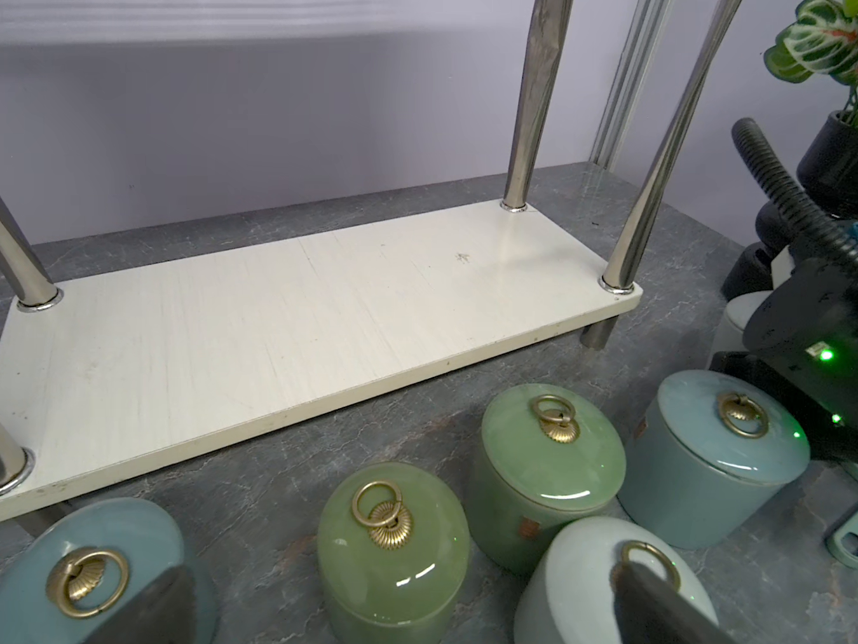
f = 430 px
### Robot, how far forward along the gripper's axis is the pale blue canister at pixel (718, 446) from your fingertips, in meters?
approximately 0.132 meters

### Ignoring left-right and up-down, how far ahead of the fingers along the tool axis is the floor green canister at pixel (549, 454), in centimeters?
approximately 11.9 centimeters

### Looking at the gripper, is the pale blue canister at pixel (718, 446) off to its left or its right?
right

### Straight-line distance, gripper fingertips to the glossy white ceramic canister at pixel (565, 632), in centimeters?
approximately 13.7 centimeters

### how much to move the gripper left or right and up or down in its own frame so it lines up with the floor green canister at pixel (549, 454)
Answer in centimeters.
right: 8.3 centimeters / down: 6.4 centimeters

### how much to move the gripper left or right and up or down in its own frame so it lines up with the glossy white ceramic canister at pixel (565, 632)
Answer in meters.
right: 0.075 meters / down: 0.102 meters

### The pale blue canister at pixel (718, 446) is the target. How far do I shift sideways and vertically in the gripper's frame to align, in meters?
right: 0.185 meters / down: 0.070 meters

